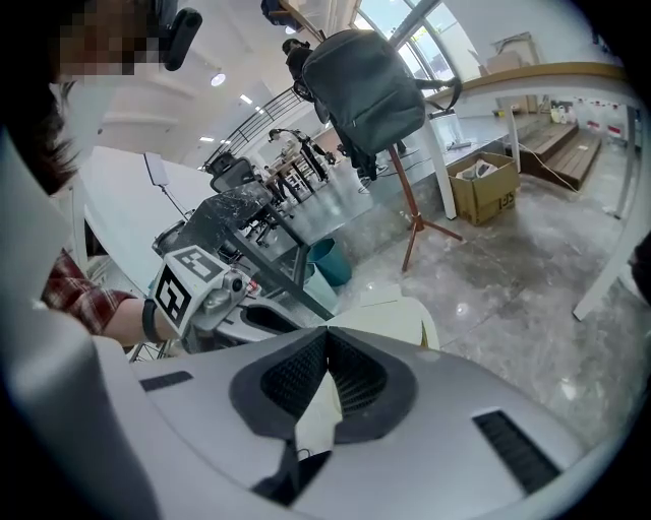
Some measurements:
I'd like the distance from the camera to the surface at x=233, y=314. I need it in inches. Digits only.
6.2
Which has the lower depth value, the surface at x=278, y=308 or the surface at x=282, y=119?
surface at x=278, y=308
Estimate how far the surface at x=233, y=314 lies from the surface at x=282, y=119 in the physical scene. I need it in inches. Digits only.
256.6
From the camera, how far is the surface at x=362, y=225 (inches)? Digits only.
41.2
Compute the depth of the surface at x=440, y=190 in camera coordinates. I need it in inches. Digits only.
32.2
